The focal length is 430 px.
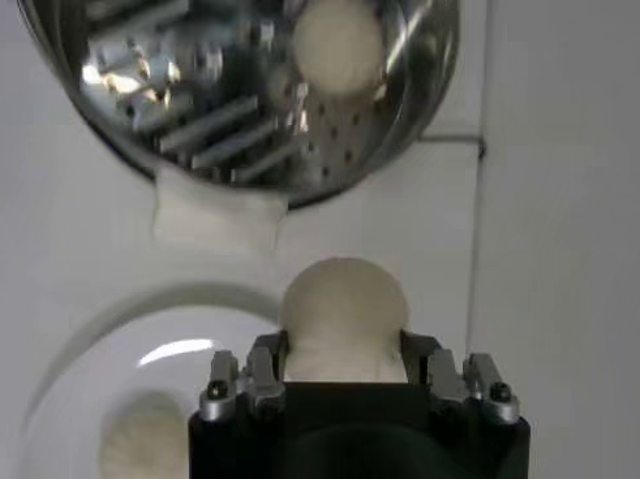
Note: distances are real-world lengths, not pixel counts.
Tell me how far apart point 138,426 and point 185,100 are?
331 mm

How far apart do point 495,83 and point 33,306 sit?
637mm

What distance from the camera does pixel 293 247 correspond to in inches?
20.46

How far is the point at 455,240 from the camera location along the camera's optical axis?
1.928ft

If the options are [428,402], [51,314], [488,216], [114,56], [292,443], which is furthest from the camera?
[488,216]

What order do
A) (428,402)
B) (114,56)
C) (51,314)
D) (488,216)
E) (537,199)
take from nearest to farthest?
1. (428,402)
2. (114,56)
3. (51,314)
4. (537,199)
5. (488,216)

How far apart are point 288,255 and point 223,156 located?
0.18 meters

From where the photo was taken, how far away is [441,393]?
149 mm

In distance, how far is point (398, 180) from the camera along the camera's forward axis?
0.57 metres

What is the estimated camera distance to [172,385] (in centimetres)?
45.4

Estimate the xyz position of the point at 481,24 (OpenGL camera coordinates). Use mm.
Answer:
(247, 329, -646)

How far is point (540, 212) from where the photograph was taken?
50.3 cm

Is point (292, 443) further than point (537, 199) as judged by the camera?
No

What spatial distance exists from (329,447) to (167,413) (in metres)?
0.39

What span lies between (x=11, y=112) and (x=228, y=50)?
26.2cm

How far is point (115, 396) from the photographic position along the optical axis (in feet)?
1.43

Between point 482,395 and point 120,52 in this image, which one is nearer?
point 482,395

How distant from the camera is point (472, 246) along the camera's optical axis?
59.2cm

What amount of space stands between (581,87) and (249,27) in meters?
0.39

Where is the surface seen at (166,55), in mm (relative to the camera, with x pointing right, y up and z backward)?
(-128, 153, -355)

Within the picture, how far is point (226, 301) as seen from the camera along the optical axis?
48.9cm

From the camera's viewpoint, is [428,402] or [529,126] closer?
[428,402]

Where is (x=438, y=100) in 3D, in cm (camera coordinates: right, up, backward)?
(9.6, 11.2, -34.2)
